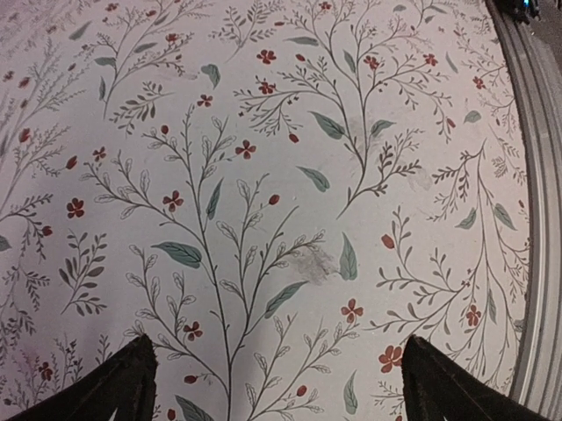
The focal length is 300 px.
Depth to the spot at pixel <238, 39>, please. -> 0.240 m or so.
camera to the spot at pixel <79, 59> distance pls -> 0.225 m from the camera.
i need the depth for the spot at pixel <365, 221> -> Somewhere near 0.202 m.
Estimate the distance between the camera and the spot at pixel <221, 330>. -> The depth is 0.175 m.
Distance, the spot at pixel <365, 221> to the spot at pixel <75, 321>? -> Best guess: 0.216 m.
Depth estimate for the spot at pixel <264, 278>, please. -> 0.186 m or so.
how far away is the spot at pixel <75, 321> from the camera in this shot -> It's roughly 0.165 m from the lens.
